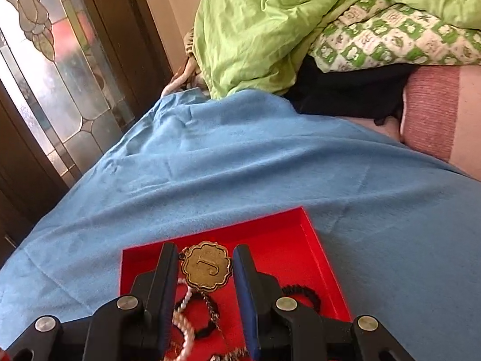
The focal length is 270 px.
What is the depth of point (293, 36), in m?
0.426
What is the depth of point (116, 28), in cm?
81.8
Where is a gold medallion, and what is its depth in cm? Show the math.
Pixel: (206, 267)
Edge pixels: (184, 275), (230, 257)
Size in pixels = sqrt((230 - 184)^2 + (275 - 257)^2) = 49 px
Actual size: about 2.2 cm
Distance = focal length * actual size / size in pixels = 270 * 2.2 / 49 = 12.1 cm
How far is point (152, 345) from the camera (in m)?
0.066
